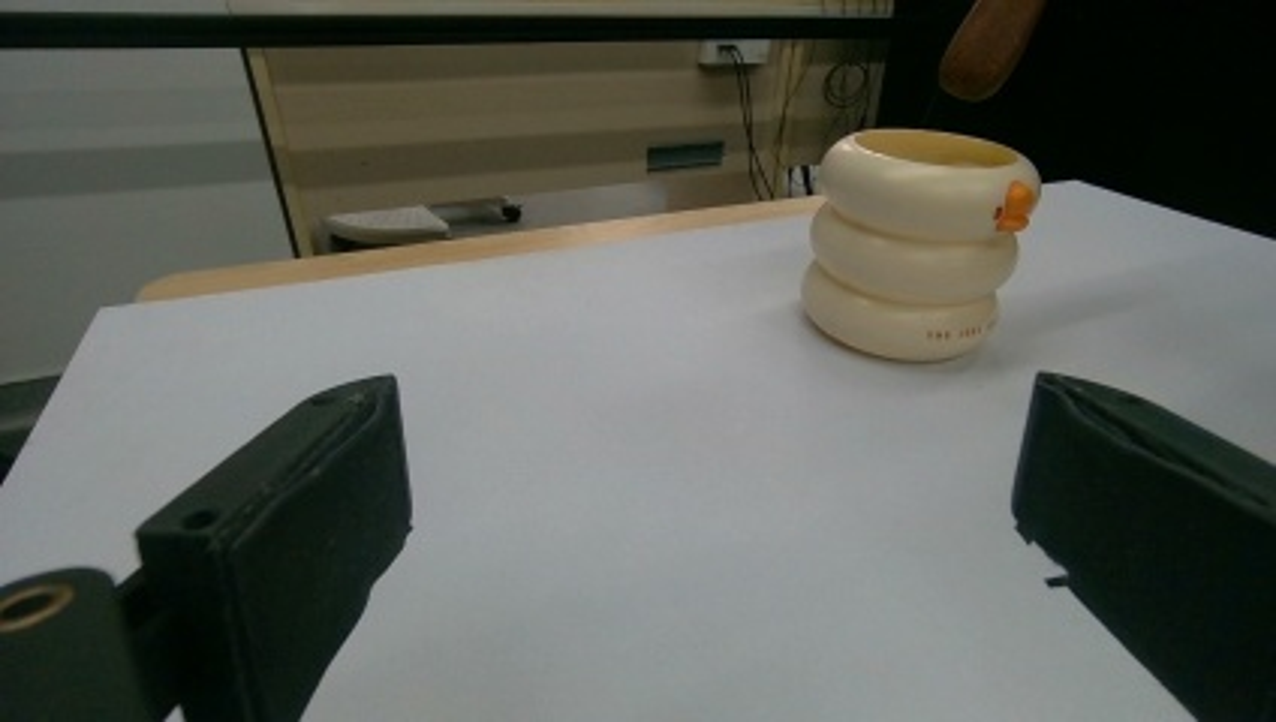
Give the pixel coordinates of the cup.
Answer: (x=916, y=245)
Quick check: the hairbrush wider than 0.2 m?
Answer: I don't see the hairbrush anywhere in the frame.
